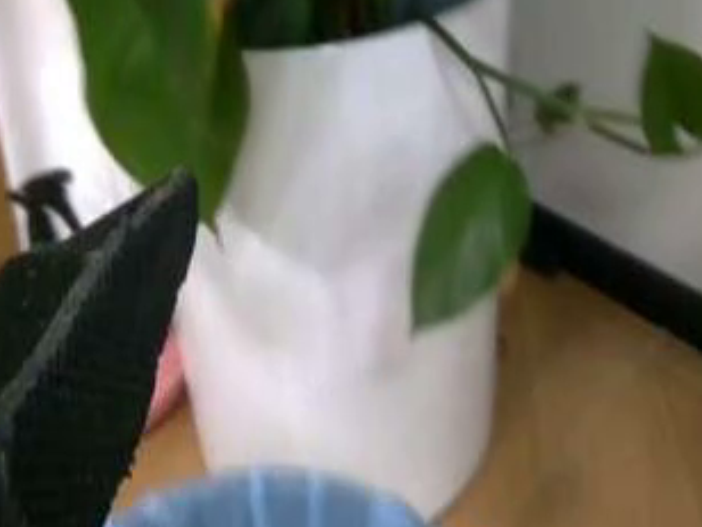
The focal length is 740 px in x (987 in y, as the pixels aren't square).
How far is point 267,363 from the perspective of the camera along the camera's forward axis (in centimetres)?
67.6

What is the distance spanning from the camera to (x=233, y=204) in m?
0.604

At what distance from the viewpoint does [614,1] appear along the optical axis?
34.04 inches

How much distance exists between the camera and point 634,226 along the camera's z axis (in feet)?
3.072

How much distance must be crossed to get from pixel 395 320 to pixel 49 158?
509 millimetres

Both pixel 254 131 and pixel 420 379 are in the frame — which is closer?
pixel 254 131

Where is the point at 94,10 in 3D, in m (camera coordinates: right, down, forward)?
(-0.160, -0.120, 0.475)

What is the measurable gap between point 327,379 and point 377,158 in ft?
0.562

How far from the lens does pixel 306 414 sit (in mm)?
689

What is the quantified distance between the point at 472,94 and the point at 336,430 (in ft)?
0.872

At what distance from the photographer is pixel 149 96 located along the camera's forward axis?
0.483m

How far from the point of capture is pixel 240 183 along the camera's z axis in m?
0.590

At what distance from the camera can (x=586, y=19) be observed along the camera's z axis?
90.1 centimetres

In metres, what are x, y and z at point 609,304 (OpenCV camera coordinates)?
(0.353, 0.042, 0.971)

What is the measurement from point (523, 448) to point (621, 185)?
0.306 m

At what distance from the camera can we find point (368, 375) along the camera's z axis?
67.1 centimetres

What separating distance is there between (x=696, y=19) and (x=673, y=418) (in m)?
0.345

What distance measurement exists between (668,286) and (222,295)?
574mm

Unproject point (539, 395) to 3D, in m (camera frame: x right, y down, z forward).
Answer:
(0.227, 0.118, 0.872)
